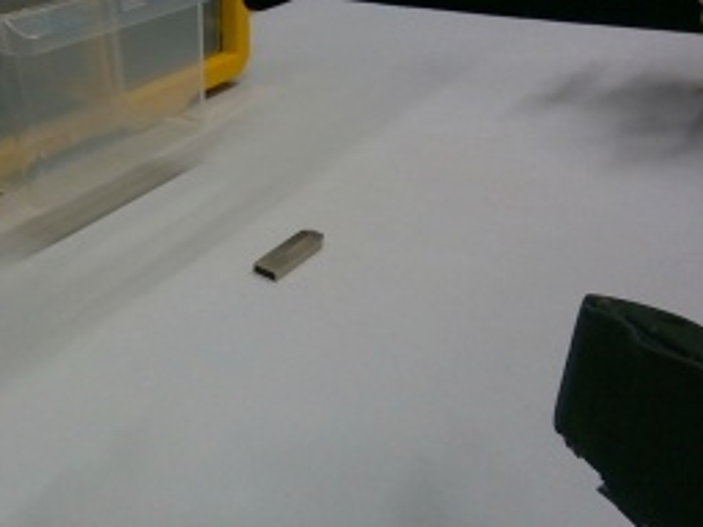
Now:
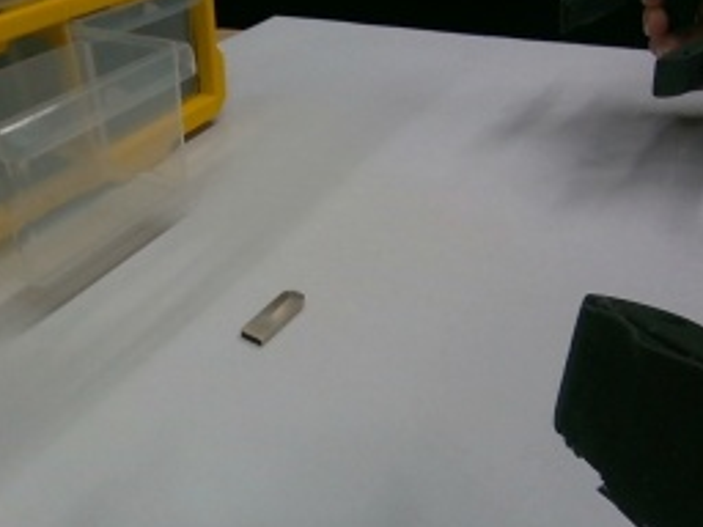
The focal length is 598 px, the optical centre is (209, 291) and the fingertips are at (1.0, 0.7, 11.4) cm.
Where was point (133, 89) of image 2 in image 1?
[151, 1]
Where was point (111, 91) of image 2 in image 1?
out of view
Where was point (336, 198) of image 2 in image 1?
[360, 151]
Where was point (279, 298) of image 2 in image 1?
[296, 236]
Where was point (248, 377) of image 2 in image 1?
[258, 313]
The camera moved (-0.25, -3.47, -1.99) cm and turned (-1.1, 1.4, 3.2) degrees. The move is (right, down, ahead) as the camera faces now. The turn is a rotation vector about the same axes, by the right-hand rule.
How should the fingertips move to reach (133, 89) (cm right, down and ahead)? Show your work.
In image 1: (151, 1)
Lens distortion: small
With the camera's turn undone = (151, 1) rotated by (1.1, -1.4, -3.2) degrees = (119, -10)
Shift in y = -10 - 89 = -99 px
Pixels from centre = -10 - 291 = -301 px
Depth = (focal length * move down - pixels from centre * move ahead) / shift = (598 * (-3.47) - (-301) * (-1.99)) / (-99) = (-2075.06 - 598.99) / (-99) = -2674.05 / (-99) = 27.0 cm
Right of the camera = (x - centre x) * depth / focal length = (133 - 209) * 27.0 / 598 = -3.4 cm
Down from the camera = (y - centre y) * depth / focal length = (89 - 291) * 27.0 / 598 = -9.1 cm
From the fingertips = (right, down, depth) - fingertips = (-3.4, -9.1, 27.0) - (1.0, 0.7, 11.4) = (-4.4, -9.8, 15.6) cm
Between the fingers? no
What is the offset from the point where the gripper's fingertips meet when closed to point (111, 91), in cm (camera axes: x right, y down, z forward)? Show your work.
In image 1: out of view, so can't triangulate
Depth ~ 25.9 cm
Right of the camera = (x - centre x) * depth / focal length = (111 - 209) * 25.9 / 598 = -4.2 cm
Down from the camera = (y - centre y) * depth / focal length = (91 - 291) * 25.9 / 598 = -8.7 cm
From the fingertips = (right, down, depth) - fingertips = (-4.2, -8.7, 25.9) - (1.0, 0.7, 11.4) = (-5.2, -9.4, 14.5) cm
Between the fingers? no
